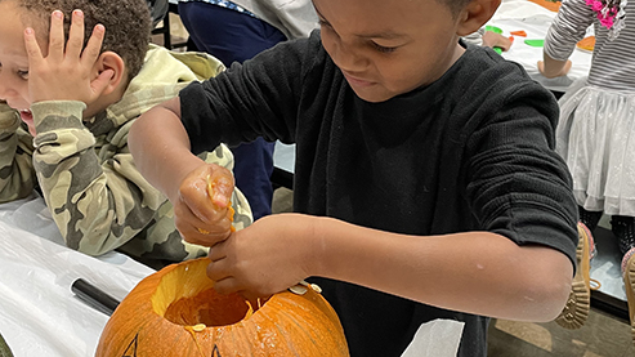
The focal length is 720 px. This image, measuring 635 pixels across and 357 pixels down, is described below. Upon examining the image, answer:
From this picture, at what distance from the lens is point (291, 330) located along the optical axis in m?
0.74

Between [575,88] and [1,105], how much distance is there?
146 cm

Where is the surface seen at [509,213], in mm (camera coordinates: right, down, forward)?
(196, 35, 718)

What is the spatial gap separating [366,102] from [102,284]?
50 centimetres

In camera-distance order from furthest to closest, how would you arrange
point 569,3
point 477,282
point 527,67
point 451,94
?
point 527,67
point 569,3
point 451,94
point 477,282

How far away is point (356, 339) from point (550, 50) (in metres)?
1.25

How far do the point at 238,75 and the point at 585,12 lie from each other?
1.19 meters

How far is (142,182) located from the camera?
4.05ft

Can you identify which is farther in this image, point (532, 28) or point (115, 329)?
point (532, 28)

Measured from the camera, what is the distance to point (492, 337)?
2329 millimetres

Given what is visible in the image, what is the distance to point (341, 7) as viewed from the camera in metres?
0.75

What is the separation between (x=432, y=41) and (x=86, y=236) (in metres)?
0.67

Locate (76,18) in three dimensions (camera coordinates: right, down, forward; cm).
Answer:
(-38, -25, 116)

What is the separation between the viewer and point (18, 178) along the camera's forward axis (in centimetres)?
139

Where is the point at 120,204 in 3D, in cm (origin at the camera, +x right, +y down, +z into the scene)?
(-32, 4, 120)

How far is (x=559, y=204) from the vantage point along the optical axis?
71cm

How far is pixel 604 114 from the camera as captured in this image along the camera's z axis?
6.09ft

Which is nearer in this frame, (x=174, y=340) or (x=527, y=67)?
(x=174, y=340)

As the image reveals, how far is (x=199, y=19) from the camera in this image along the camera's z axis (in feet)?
6.70

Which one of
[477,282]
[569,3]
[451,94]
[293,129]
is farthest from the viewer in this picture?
[569,3]

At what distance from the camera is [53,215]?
3.90ft

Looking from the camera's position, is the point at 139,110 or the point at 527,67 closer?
the point at 139,110

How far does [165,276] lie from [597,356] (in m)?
1.84
